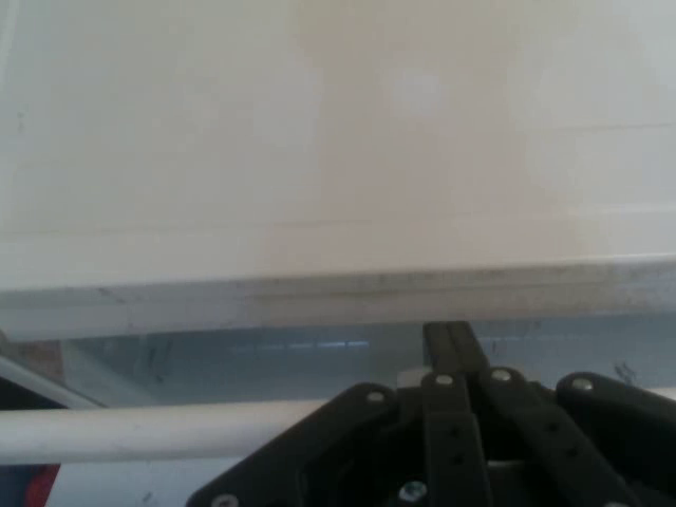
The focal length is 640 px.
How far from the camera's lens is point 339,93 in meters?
0.25

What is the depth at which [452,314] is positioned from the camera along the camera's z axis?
24.3 centimetres

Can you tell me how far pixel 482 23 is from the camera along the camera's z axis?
10.04 inches

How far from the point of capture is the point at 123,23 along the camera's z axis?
0.27 metres

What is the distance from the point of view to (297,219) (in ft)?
0.74

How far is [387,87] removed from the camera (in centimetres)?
24.6

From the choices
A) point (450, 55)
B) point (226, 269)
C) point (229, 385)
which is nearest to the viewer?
point (226, 269)

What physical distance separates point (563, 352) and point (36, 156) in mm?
400

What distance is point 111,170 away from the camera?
238 millimetres

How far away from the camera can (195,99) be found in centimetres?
24.8

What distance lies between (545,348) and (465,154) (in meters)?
0.31

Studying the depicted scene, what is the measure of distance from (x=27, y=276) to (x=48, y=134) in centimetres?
5.8

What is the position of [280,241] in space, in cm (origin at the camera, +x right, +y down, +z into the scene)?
(-2.0, -0.4, 22.2)

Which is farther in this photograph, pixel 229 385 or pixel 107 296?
pixel 229 385

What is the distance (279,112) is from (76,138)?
7.7 cm

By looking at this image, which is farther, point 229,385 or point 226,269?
point 229,385

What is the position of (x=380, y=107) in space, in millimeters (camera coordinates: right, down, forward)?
(16, -55, 243)

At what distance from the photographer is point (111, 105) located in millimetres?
250

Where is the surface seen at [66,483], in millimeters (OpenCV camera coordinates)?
(-206, 175, 487)

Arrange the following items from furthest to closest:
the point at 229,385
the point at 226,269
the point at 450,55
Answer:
the point at 229,385 > the point at 450,55 > the point at 226,269

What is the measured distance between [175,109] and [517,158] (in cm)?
13.0

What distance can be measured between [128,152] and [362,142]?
8.8 cm

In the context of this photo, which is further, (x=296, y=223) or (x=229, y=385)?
(x=229, y=385)
